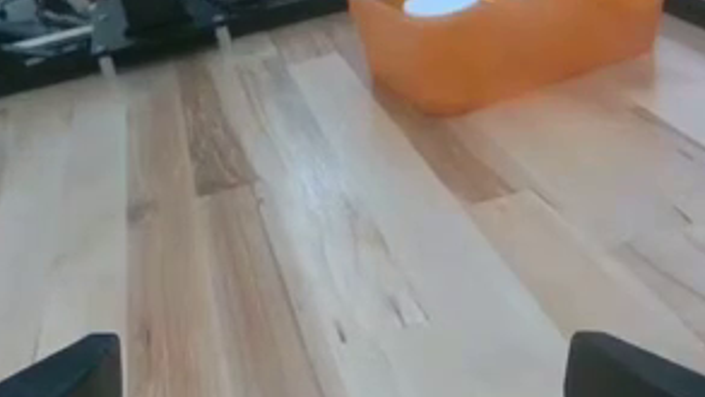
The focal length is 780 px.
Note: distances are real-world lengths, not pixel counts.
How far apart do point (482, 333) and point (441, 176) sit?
13.5 cm

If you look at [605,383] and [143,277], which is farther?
[143,277]

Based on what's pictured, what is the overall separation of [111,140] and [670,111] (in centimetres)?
37.0

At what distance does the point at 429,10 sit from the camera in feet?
1.589

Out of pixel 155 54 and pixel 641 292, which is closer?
pixel 641 292

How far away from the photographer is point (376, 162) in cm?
46.5

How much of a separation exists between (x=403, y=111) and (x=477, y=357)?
242 mm

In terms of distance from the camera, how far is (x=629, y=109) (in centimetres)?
47.7

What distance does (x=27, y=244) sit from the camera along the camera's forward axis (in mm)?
441

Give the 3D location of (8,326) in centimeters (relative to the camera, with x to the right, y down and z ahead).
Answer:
(-17.4, 6.4, 37.4)

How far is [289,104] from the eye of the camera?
56.2 cm

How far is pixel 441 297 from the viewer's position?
1.134 ft

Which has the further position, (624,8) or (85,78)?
(85,78)

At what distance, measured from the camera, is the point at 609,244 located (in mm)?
362

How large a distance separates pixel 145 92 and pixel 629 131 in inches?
14.79

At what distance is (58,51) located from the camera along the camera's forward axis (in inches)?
27.32

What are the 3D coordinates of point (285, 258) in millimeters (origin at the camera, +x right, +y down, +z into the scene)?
(-35, 31, 390)
